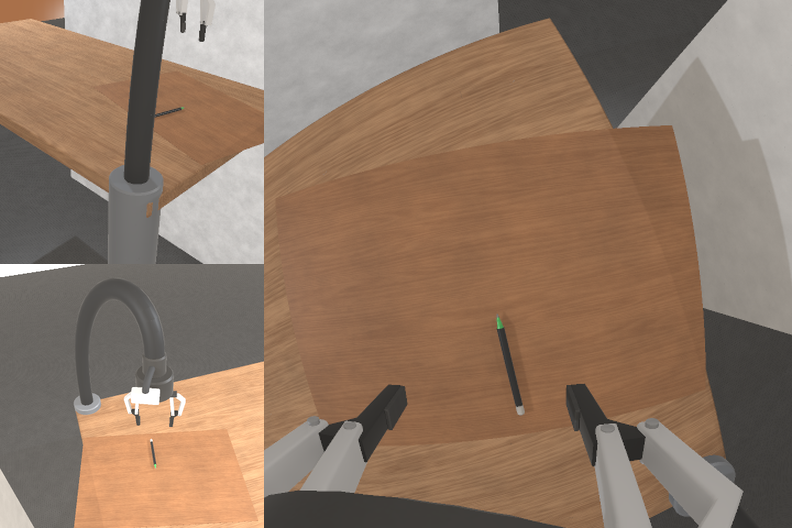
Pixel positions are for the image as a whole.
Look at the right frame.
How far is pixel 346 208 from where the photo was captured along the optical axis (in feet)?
0.975

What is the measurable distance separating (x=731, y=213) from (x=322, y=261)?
73.9 cm

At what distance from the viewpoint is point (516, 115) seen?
302 millimetres

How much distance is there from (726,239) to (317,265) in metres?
0.784

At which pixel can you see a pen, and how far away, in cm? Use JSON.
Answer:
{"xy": [510, 367], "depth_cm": 30.2}

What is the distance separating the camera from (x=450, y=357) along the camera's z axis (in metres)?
0.307

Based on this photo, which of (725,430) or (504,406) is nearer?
(504,406)

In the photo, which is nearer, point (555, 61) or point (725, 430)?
point (555, 61)

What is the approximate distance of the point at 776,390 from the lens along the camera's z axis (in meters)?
1.335

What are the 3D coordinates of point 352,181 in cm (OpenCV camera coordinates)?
(-17.4, -8.3, 29.6)

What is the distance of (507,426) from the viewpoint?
0.312 meters

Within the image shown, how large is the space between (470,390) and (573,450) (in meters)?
0.128

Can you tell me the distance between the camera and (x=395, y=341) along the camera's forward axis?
30.4cm

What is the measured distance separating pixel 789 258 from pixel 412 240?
62.6cm

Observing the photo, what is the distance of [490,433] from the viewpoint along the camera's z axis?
1.022 feet

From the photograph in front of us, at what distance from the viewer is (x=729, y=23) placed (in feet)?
1.231

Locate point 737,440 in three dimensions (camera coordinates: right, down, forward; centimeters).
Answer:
(108.4, 91.0, 133.4)

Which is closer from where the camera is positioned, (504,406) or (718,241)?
(504,406)
